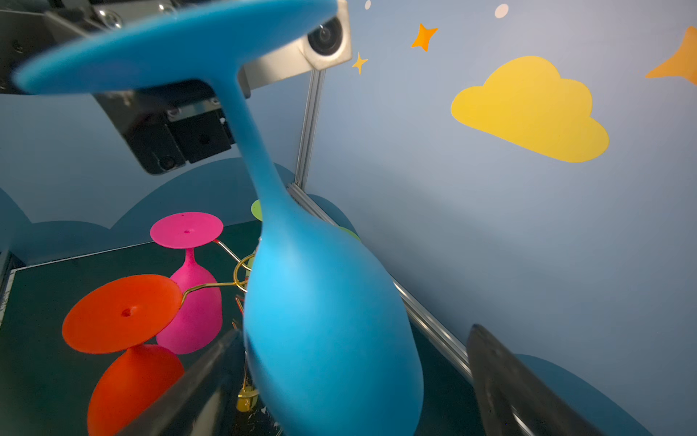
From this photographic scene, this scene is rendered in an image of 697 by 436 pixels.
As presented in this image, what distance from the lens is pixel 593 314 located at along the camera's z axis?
405mm

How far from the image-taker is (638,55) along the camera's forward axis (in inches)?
13.10

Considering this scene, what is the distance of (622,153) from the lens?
0.356 m

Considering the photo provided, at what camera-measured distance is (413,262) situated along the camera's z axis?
2.134 ft

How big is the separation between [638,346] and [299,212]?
57.5cm

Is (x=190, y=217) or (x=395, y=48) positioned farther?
(x=395, y=48)

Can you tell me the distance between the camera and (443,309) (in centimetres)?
60.6

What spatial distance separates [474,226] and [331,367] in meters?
0.520

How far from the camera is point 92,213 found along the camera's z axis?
620mm

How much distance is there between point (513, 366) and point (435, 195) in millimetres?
533

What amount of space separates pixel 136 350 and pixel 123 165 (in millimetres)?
572

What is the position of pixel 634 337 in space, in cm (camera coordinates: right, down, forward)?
(43.4, 19.9, 37.4)

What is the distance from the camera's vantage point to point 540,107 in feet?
1.363

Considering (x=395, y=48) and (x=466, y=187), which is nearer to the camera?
(x=466, y=187)

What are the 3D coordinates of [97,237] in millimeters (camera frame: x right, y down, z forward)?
(-676, 95, 651)

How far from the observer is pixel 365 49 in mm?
666

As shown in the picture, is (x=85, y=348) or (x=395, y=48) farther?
(x=395, y=48)
